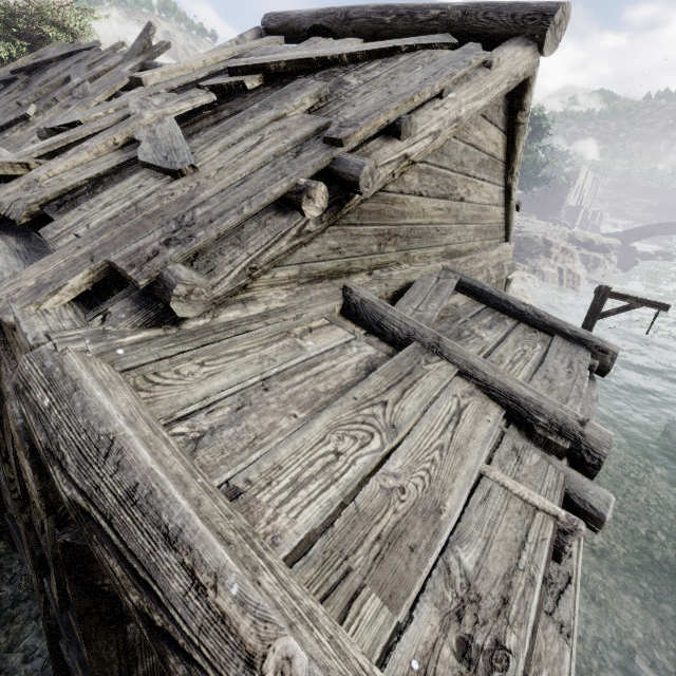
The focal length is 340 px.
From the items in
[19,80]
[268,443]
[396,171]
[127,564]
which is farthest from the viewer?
[19,80]

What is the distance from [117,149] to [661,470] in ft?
54.4

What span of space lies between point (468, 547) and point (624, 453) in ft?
47.6

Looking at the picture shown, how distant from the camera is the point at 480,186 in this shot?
479 cm

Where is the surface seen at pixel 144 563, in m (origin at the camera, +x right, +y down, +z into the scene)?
(-0.61, 0.71, 1.07)

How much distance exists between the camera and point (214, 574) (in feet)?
3.40

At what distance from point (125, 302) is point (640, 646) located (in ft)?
36.1

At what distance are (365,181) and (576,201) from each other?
82637 millimetres

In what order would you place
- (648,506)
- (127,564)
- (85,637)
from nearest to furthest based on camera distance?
1. (127,564)
2. (85,637)
3. (648,506)

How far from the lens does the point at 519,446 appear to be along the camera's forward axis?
2.21 m

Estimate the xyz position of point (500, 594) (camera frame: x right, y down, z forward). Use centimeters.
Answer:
(67, 105, 139)

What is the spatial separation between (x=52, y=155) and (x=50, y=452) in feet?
10.7

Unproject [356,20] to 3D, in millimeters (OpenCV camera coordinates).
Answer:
(264, -4527, 4820)

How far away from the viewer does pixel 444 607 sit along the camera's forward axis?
1286 millimetres

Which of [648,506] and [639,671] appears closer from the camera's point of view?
[639,671]

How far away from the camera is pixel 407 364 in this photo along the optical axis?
8.07 feet

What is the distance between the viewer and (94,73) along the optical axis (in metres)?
7.28

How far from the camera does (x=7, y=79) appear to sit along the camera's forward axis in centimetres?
912

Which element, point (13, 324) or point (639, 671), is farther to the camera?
point (639, 671)

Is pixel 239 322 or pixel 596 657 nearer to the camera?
pixel 239 322

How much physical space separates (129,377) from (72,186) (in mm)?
1933

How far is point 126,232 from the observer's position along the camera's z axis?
2072mm

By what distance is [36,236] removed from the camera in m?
2.68
